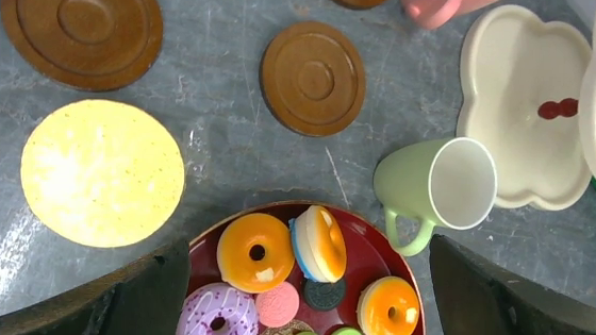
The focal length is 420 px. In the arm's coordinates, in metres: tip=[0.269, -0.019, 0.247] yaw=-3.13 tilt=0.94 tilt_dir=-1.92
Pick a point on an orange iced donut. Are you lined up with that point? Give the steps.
Orange iced donut: at (257, 258)
Spot straight below the gripper: (191, 216)
Gap right in the picture ≈ 0.051 m
Gap up in the picture ≈ -0.039 m
Picture right, in the arm's axes = (cos(yaw), sin(yaw)) = (cos(-3.13), sin(-3.13)) = (-1.000, -0.012)
Picture up, in the arm's axes = (-sin(yaw), cos(yaw)) = (0.012, -1.000)
Move = gap right · picture right + gap up · picture up = 0.051 · (-1.000, -0.012) + (-0.039) · (0.012, -1.000) = (-0.051, 0.038) m
Goal = tip + move = (0.269, -0.019) + (-0.051, 0.038) = (0.218, 0.019) m
Distance to move = √((-0.051)² + 0.038²) = 0.064 m
Lined up (within 0.02 m)? 0.064 ≥ 0.02, so no
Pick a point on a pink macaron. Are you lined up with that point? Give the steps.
Pink macaron: at (278, 304)
Spot straight below the gripper: (191, 216)
Gap right in the picture ≈ 0.076 m
Gap up in the picture ≈ -0.085 m
Picture right, in the arm's axes = (cos(yaw), sin(yaw)) = (cos(-3.13), sin(-3.13)) = (-1.000, -0.012)
Picture up, in the arm's axes = (-sin(yaw), cos(yaw)) = (0.012, -1.000)
Move = gap right · picture right + gap up · picture up = 0.076 · (-1.000, -0.012) + (-0.085) · (0.012, -1.000) = (-0.077, 0.084) m
Goal = tip + move = (0.269, -0.019) + (-0.077, 0.084) = (0.192, 0.065) m
Distance to move = √((-0.077)² + 0.084²) = 0.114 m
Lined up (within 0.02 m)? 0.114 ≥ 0.02, so no
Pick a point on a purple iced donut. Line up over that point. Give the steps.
Purple iced donut: at (216, 333)
Spot straight below the gripper: (191, 216)
Gap right in the picture ≈ 0.016 m
Gap up in the picture ≈ -0.100 m
Picture right, in the arm's axes = (cos(yaw), sin(yaw)) = (cos(-3.13), sin(-3.13)) = (-1.000, -0.012)
Picture up, in the arm's axes = (-sin(yaw), cos(yaw)) = (0.012, -1.000)
Move = gap right · picture right + gap up · picture up = 0.016 · (-1.000, -0.012) + (-0.100) · (0.012, -1.000) = (-0.017, 0.100) m
Goal = tip + move = (0.269, -0.019) + (-0.017, 0.100) = (0.252, 0.081) m
Distance to move = √((-0.017)² + 0.100²) = 0.101 m
Lined up before moving (within 0.02 m)? 0.101 ≥ 0.02, so no
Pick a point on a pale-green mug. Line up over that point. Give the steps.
Pale-green mug: at (452, 171)
Spot straight below the gripper: (191, 216)
Gap right in the picture ≈ 0.241 m
Gap up in the picture ≈ 0.039 m
Picture right, in the arm's axes = (cos(yaw), sin(yaw)) = (cos(-3.13), sin(-3.13)) = (-1.000, -0.012)
Picture up, in the arm's axes = (-sin(yaw), cos(yaw)) = (0.012, -1.000)
Move = gap right · picture right + gap up · picture up = 0.241 · (-1.000, -0.012) + 0.039 · (0.012, -1.000) = (-0.241, -0.042) m
Goal = tip + move = (0.269, -0.019) + (-0.241, -0.042) = (0.028, -0.061) m
Distance to move = √((-0.241)² + (-0.042)²) = 0.245 m
Lined up before moving (within 0.02 m)? 0.245 ≥ 0.02, so no
